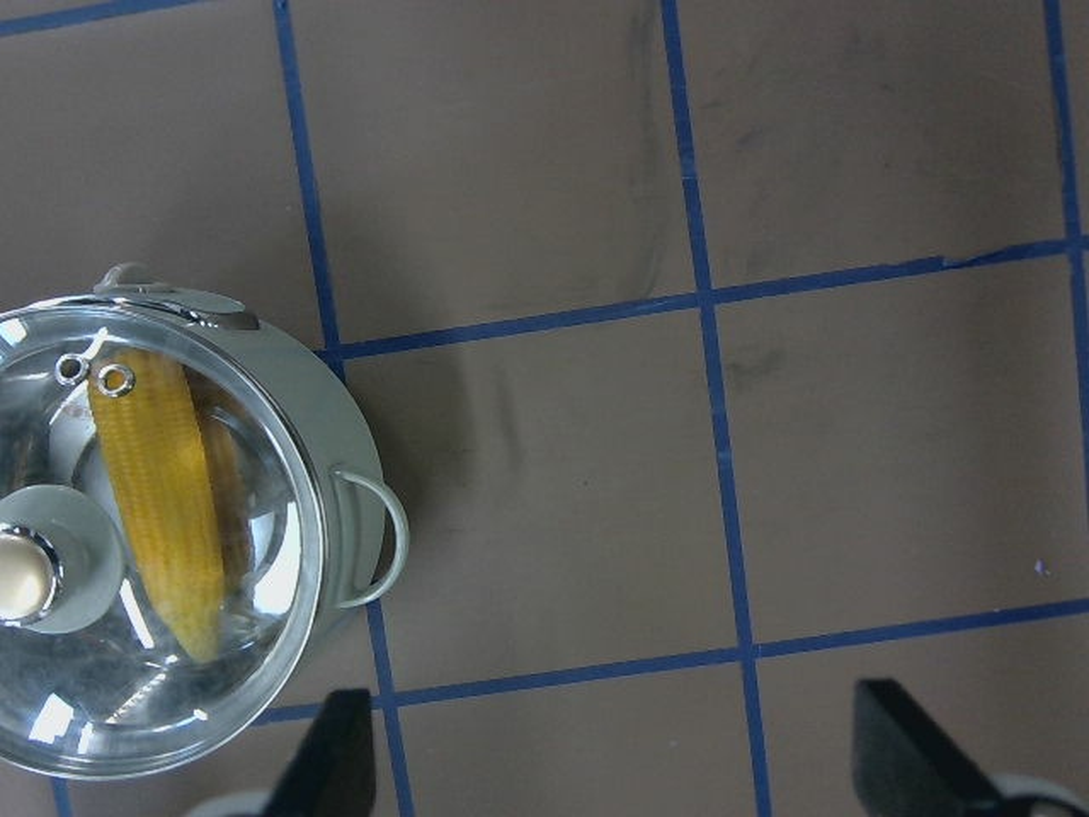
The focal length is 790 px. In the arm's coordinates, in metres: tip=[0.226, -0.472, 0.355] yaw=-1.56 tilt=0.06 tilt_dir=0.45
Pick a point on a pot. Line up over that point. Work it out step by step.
Pot: at (198, 501)
Where the gripper would land: (584, 477)
Offset right in the image ≈ -0.218 m
Offset up in the image ≈ 0.000 m
Image right, in the arm's axes = (cos(yaw), sin(yaw)) = (cos(-1.56), sin(-1.56)) = (0.011, -1.000)
Image up, in the arm's axes = (-sin(yaw), cos(yaw)) = (1.000, 0.011)
Move = offset right × image right + offset up × image up = -0.218 × (0.011, -1.000) + 0.000 × (1.000, 0.011) = (-0.002, 0.218) m
Target = tip + move = (0.226, -0.472) + (-0.002, 0.218) = (0.224, -0.254) m
Distance to move = √((-0.002)² + 0.218²) = 0.218 m
Lined up to begin with (within 0.02 m)? 0.218 ≥ 0.02, so no
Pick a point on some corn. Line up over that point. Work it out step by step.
Corn: at (148, 433)
Where the gripper would land: (584, 477)
Offset right in the image ≈ -0.238 m
Offset up in the image ≈ 0.040 m
Image right, in the arm's axes = (cos(yaw), sin(yaw)) = (cos(-1.56), sin(-1.56)) = (0.011, -1.000)
Image up, in the arm's axes = (-sin(yaw), cos(yaw)) = (1.000, 0.011)
Move = offset right × image right + offset up × image up = -0.238 × (0.011, -1.000) + 0.040 × (1.000, 0.011) = (0.037, 0.238) m
Target = tip + move = (0.226, -0.472) + (0.037, 0.238) = (0.263, -0.234) m
Distance to move = √(0.037² + 0.238²) = 0.241 m
Lined up to begin with (within 0.02 m)? 0.241 ≥ 0.02, so no
